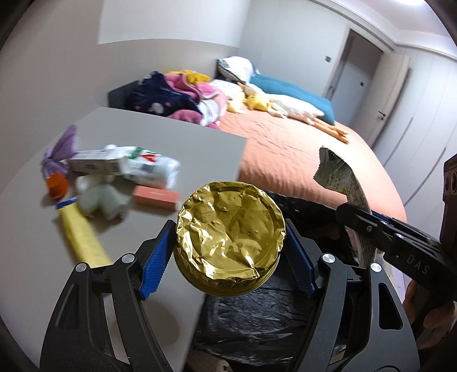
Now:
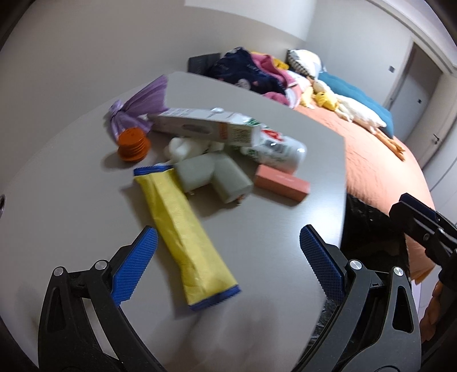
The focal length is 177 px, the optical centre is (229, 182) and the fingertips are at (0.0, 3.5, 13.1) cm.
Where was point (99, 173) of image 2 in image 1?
[39, 211]
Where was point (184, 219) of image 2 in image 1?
[82, 235]
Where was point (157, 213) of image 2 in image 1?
[68, 233]
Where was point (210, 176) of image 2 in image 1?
[97, 203]
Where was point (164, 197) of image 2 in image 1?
[70, 221]
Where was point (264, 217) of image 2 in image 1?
[144, 226]
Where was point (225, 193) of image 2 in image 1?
[106, 213]
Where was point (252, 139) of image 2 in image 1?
[121, 169]
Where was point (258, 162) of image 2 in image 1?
[138, 183]
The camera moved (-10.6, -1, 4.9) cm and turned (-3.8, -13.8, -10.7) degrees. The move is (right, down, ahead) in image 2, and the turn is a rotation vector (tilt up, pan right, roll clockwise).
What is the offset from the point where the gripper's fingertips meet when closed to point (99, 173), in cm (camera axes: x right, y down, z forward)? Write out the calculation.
Same point in image 1: (39, 211)
Lens distortion: too large to triangulate
Depth ≈ 18.1 cm
Right of the camera ≈ -16.7 cm
Down from the camera ≈ -1.2 cm
From the fingertips = (right, down, depth) - fingertips = (-16.7, -1.2, 18.1) - (0.0, 3.5, 13.1) = (-16.7, -4.7, 5.0) cm
Would closing now pinch that exact spot? no
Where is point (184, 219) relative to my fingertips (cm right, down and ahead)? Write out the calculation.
Same point in image 1: (82, 235)
Lens distortion: too large to triangulate
Depth ≈ 14.4 cm
Right of the camera ≈ -3.8 cm
Down from the camera ≈ 3.1 cm
From the fingertips = (right, down, depth) - fingertips = (-3.8, 3.1, 14.4) - (0.0, 3.5, 13.1) = (-3.8, -0.4, 1.3) cm
Would closing now pinch that exact spot? maybe
